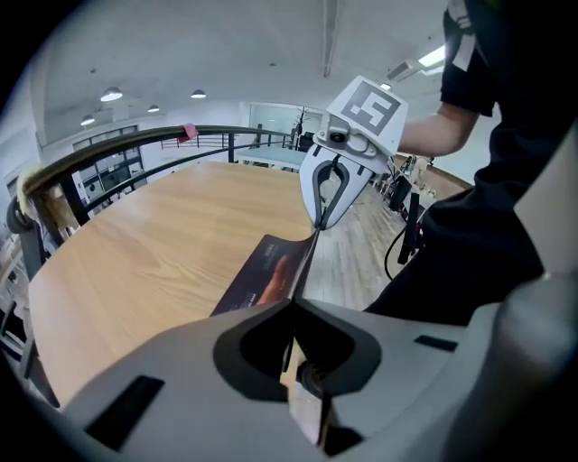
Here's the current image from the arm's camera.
- further back: the spot at pixel <234, 304> or the spot at pixel <191, 207>: The spot at pixel <191, 207>.
- camera-nearest of the spot at pixel <358, 251> and the spot at pixel <267, 249>: The spot at pixel <267, 249>.
- z offset the spot at pixel <326, 291> from the spot at pixel <200, 192>: 56.7 centimetres.
- measured depth of the spot at pixel <321, 152>: 16.5 centimetres.
